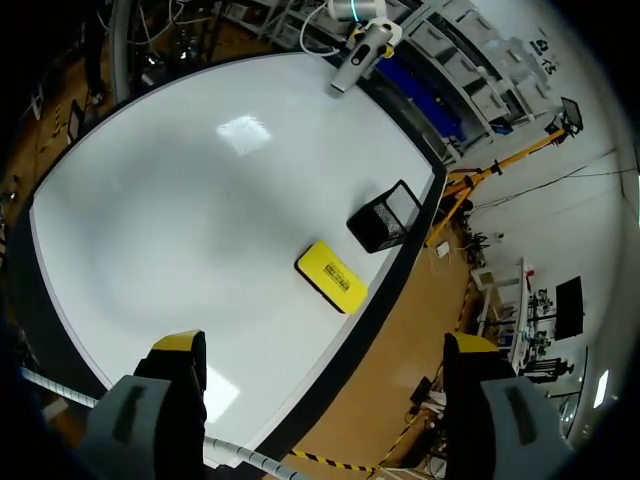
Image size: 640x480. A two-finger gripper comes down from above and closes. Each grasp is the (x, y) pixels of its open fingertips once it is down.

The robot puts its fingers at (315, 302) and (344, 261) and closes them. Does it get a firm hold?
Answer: Yes

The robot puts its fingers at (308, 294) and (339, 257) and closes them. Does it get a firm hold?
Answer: Yes

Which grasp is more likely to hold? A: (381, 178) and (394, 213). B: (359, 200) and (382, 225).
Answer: A

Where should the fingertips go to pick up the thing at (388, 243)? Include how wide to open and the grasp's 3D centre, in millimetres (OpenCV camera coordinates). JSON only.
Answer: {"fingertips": [[386, 183], [417, 222]], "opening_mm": 89, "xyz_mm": [130, -69, 333]}

